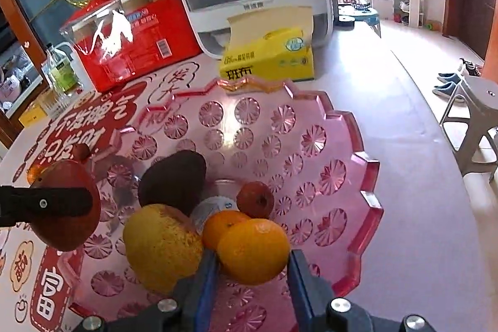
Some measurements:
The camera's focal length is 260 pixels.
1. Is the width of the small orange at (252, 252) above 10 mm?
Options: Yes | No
Yes
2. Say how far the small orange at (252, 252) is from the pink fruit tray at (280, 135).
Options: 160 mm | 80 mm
160 mm
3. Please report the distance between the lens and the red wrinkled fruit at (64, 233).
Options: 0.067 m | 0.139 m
0.139 m
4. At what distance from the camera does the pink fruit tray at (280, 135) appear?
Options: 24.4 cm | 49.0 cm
24.4 cm
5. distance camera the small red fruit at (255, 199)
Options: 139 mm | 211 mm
211 mm
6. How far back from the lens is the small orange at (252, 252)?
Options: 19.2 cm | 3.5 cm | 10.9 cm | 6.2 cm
10.9 cm
